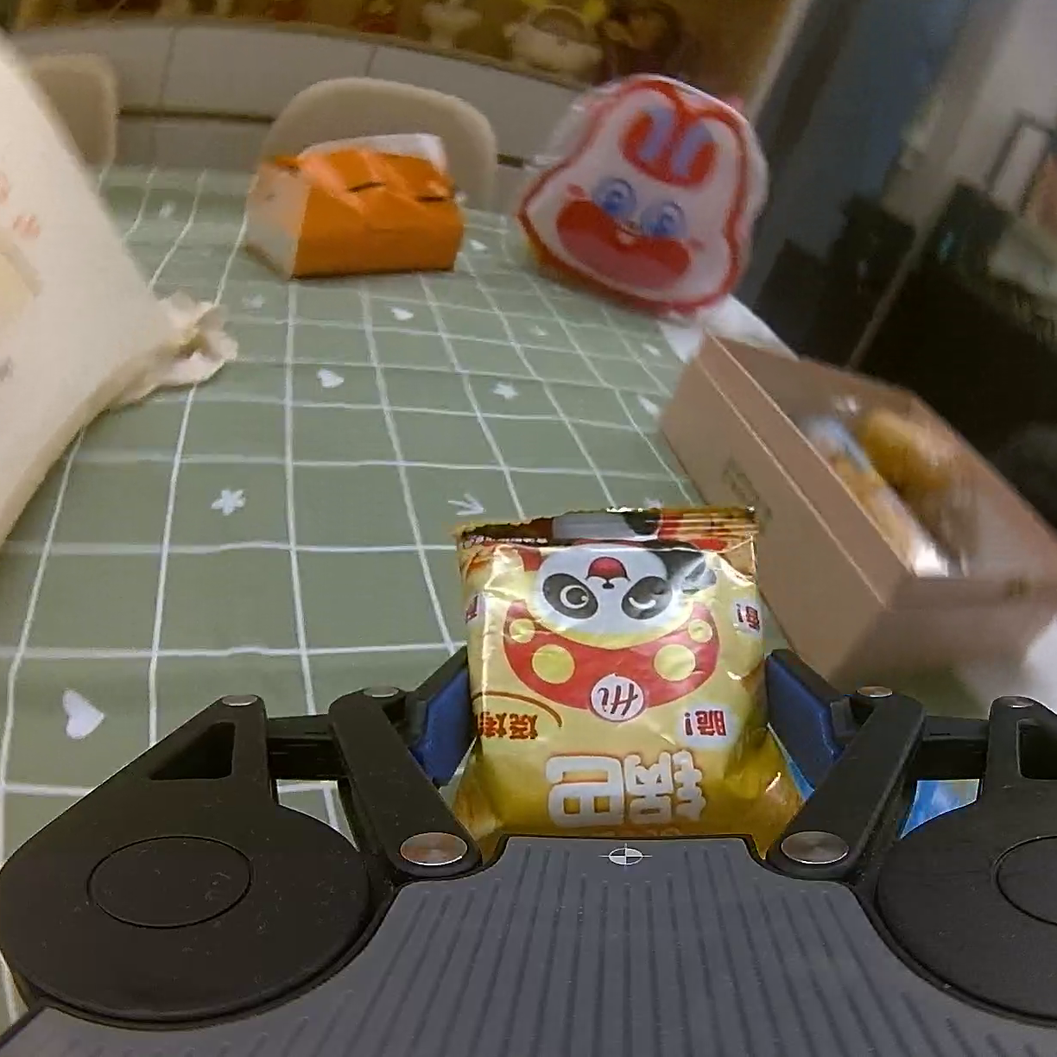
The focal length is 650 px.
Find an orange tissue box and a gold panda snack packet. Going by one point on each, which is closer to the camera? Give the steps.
Orange tissue box: pixel (325, 212), depth ≈ 37.2 cm
Gold panda snack packet: pixel (613, 629), depth ≈ 11.5 cm
Comparison: 11.5 < 37.2
Closer to the camera: gold panda snack packet
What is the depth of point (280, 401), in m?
0.28
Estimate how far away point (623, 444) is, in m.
0.36
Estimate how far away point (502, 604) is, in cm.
11.6
